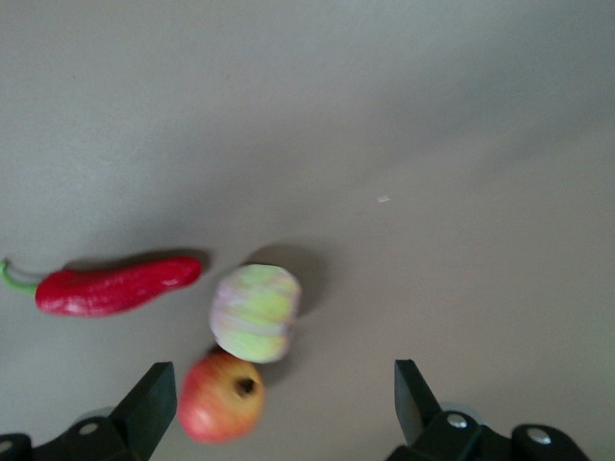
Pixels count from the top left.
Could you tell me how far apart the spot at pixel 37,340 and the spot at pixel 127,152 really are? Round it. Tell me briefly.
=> Around 22 cm.
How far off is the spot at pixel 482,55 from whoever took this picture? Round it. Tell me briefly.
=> 26 cm.
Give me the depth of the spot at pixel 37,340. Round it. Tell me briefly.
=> It's 35 cm away.
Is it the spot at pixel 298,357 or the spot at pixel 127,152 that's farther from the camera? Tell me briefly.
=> Looks like the spot at pixel 298,357.
